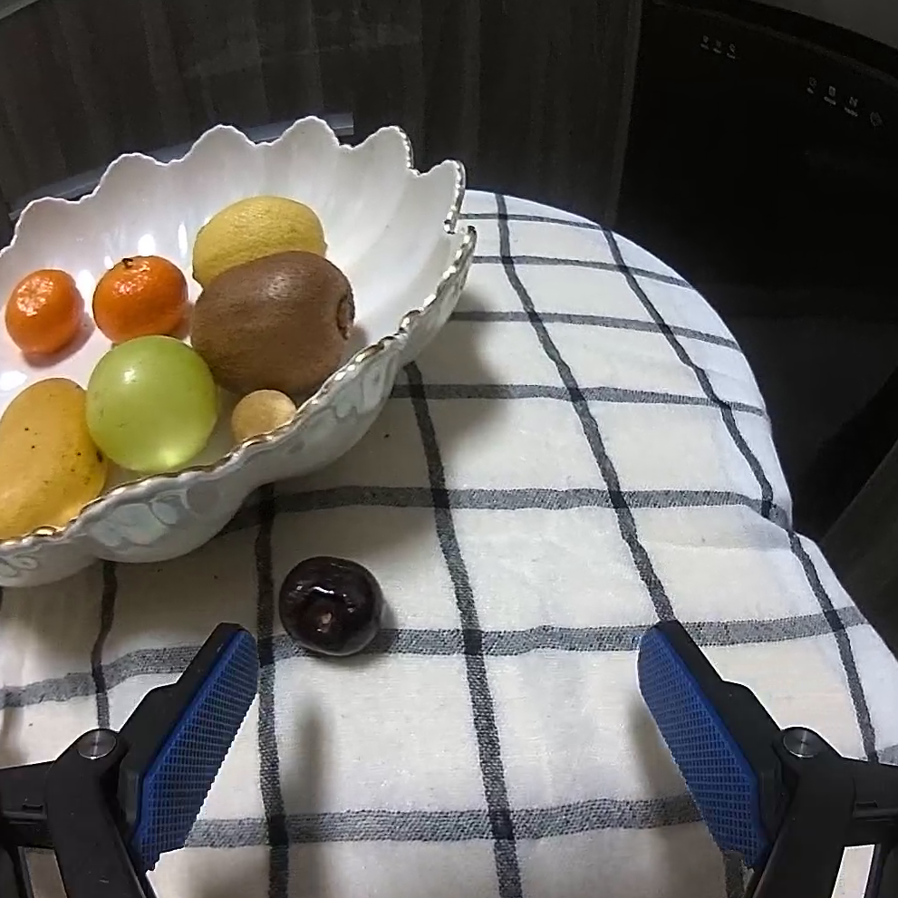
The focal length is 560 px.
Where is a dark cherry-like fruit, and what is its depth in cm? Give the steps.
Position in the image: (331, 605)
Opposite edges: (279, 603), (382, 610)
Span in the image = √((382 − 279)² + (610 − 603)²) = 103 px
Actual span ≈ 2.8 cm
Distance from the camera = focal length × actual span / span in the image = 560 × 2.8 / 103 = 15.2 cm
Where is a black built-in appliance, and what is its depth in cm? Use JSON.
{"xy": [802, 150], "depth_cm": 36.7}
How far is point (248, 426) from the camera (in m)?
0.18
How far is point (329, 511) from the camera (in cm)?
18.8
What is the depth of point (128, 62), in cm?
51.8
